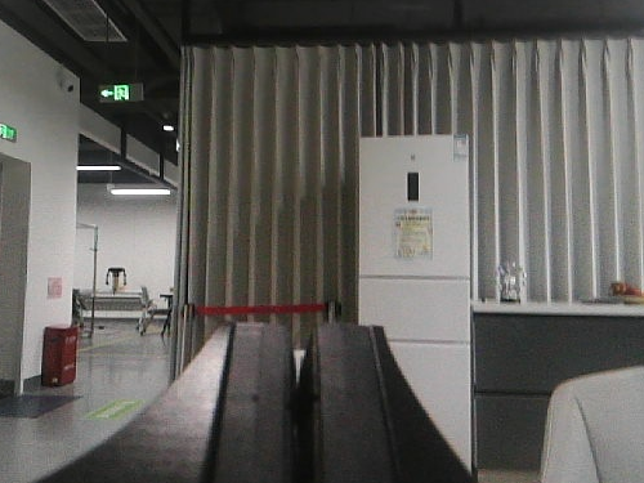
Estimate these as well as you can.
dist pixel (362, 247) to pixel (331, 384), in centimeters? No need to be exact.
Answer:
Approximately 339 cm
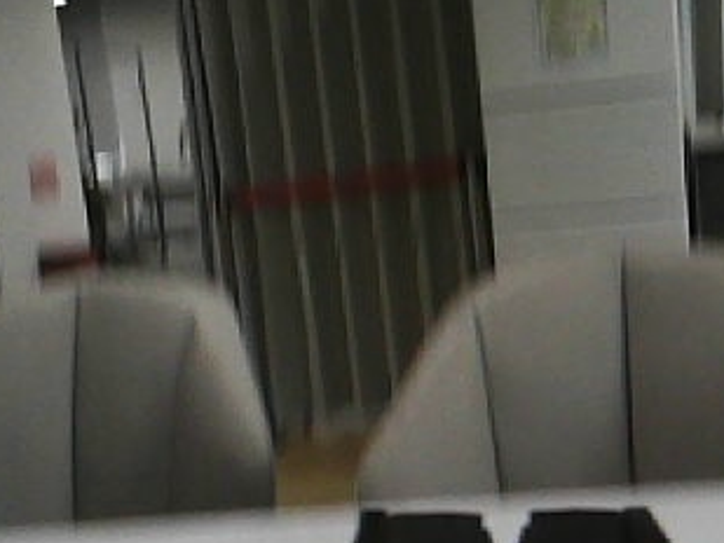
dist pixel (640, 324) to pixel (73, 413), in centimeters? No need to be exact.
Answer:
Approximately 63 cm
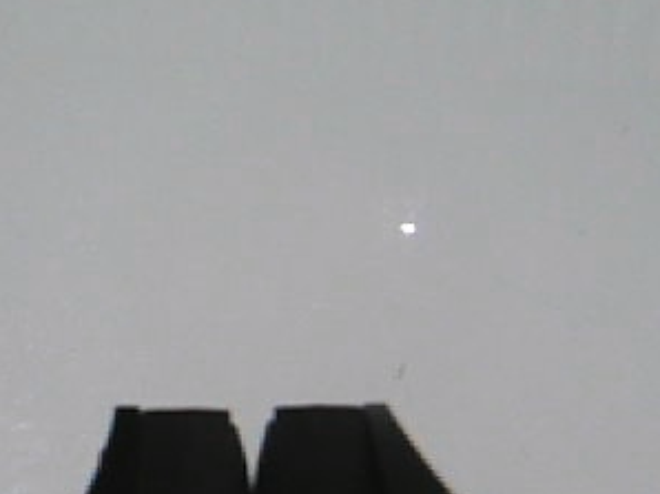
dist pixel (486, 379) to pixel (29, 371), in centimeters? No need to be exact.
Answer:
Approximately 14 cm
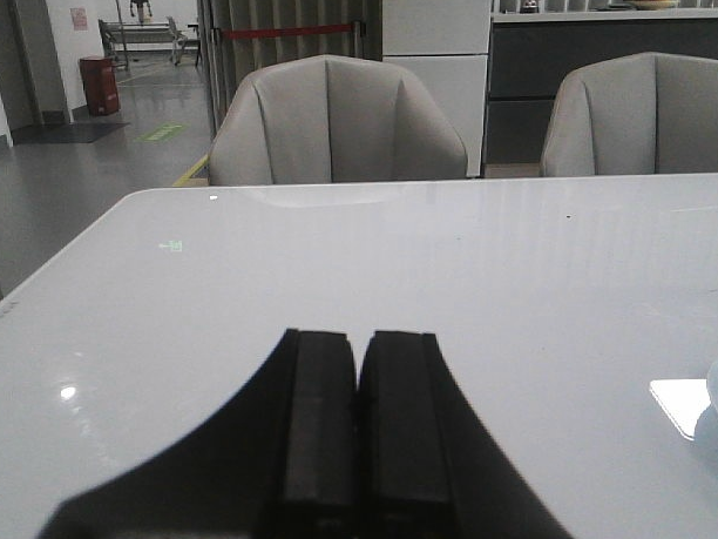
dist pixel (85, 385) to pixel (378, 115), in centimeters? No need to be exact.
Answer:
Approximately 84 cm
